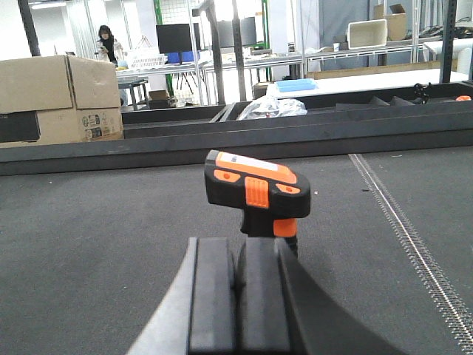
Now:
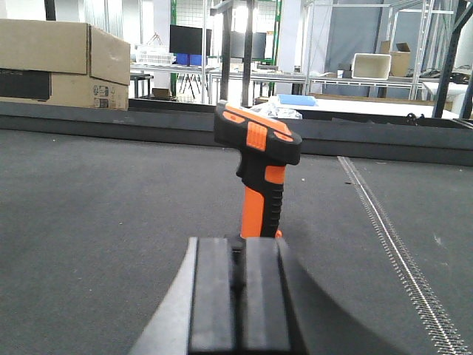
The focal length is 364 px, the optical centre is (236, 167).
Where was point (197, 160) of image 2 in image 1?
[201, 185]
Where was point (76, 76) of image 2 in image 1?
[63, 111]
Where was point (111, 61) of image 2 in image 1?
[97, 87]
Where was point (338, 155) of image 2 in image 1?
[349, 153]
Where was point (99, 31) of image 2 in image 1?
[78, 59]
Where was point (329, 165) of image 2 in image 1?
[342, 168]
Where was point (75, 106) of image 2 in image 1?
[66, 141]
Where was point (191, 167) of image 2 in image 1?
[195, 195]
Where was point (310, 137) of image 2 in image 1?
[316, 139]
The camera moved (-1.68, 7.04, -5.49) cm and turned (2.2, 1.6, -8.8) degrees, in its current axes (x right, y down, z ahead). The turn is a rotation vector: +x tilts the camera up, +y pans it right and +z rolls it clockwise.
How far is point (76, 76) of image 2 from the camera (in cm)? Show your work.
Match in image 1: (63, 111)
Lens distortion: small
Without the rotation = (63, 111) rotated by (-2.2, -1.6, 8.8) degrees = (61, 98)
Disparity in y = 98 − 76 = 22 px
Pixels from centre = 98 − 167 = -69 px
Depth = (focal length × move down − pixels from centre × move ahead) ÷ disparity = (364 × 7.04 − (-69) × (-5.49)) ÷ 22 = (2562.56 − 378.81) ÷ 22 = 2183.75 ÷ 22 = 99.3 cm
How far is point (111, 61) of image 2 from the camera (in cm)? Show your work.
Match in image 1: (97, 87)
Lens distortion: small
Without the rotation = (97, 87) rotated by (-2.2, -1.6, 8.8) degrees = (99, 80)
Disparity in y = 80 − 61 = 19 px
Pixels from centre = 80 − 167 = -87 px
Depth = (focal length × move down − pixels from centre × move ahead) ÷ disparity = (364 × 7.04 − (-87) × (-5.49)) ÷ 19 = (2562.56 − 477.63) ÷ 19 = 2084.93 ÷ 19 = 109.7 cm
